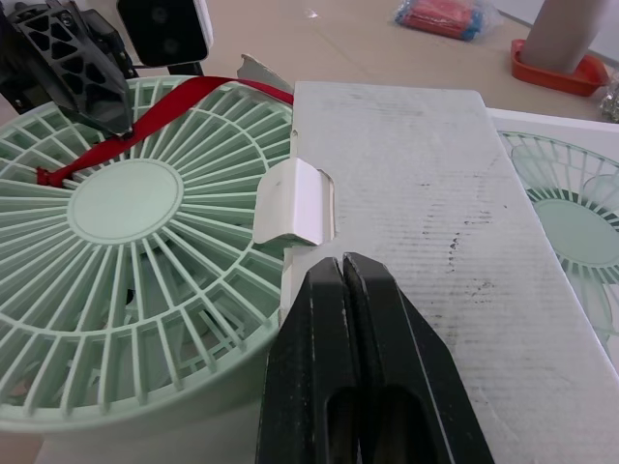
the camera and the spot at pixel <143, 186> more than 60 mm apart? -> Yep.
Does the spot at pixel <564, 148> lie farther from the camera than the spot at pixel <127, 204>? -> Yep.
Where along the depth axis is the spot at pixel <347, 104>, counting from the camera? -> 148 mm.
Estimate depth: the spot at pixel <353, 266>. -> 88 mm.
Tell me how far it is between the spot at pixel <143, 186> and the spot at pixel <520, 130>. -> 157 mm.
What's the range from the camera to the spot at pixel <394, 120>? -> 145 mm.
